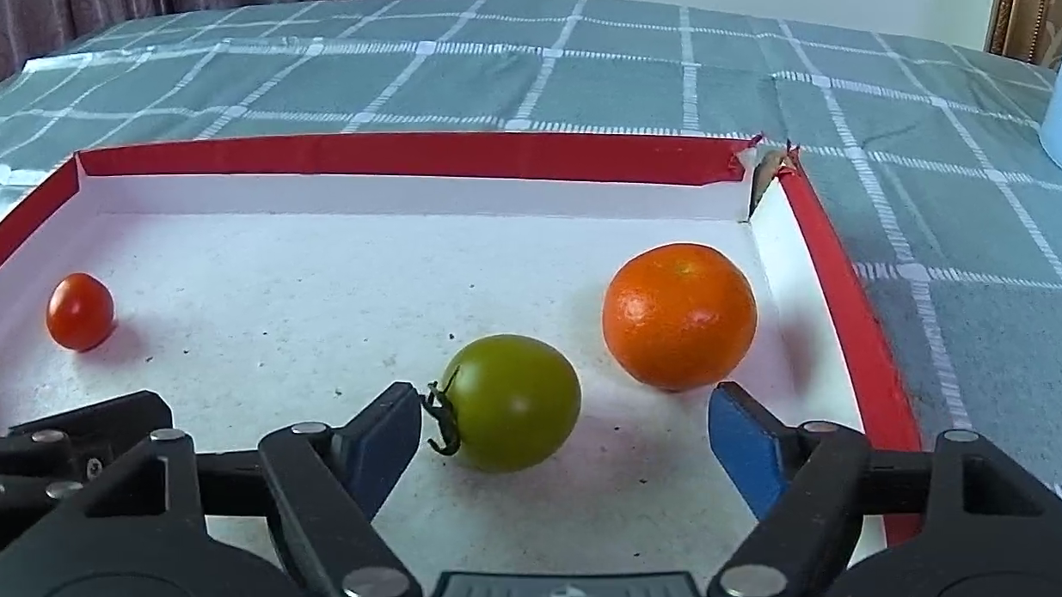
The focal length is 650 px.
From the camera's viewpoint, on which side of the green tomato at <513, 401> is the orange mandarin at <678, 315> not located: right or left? left
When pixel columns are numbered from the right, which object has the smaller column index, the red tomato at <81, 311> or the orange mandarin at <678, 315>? the orange mandarin
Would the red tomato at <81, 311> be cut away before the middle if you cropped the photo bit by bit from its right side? no
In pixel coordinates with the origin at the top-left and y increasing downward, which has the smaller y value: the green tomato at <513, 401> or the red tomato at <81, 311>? the red tomato
